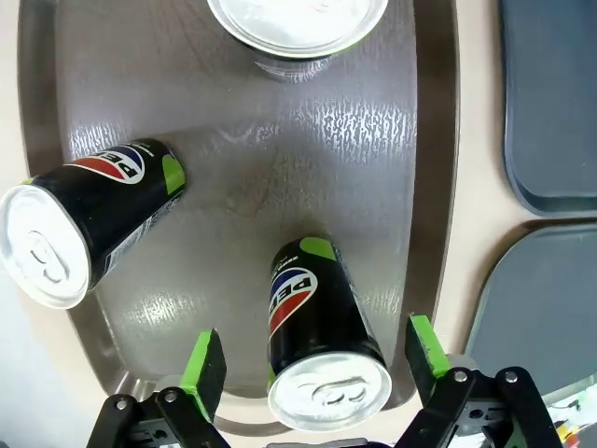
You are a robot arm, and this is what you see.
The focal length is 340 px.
Compared to the black-and-green Pepsi can near (323, 346), how much farther from the lens is the surface at (248, 99)? A rough figure will do.

7 cm.

Let me know the depth of the surface at (391, 248). A rough figure will do.

23 cm.

Find the distance between the surface at (461, 361) and the camera. A rough figure will do.

10 cm.

Now find how far the surface at (248, 99) is from the black-and-green Pepsi can near (323, 346). A rough figure will do.

15 cm.

quick q: the surface at (311, 105) under 40 cm from the cam? Answer yes or no.

Yes.

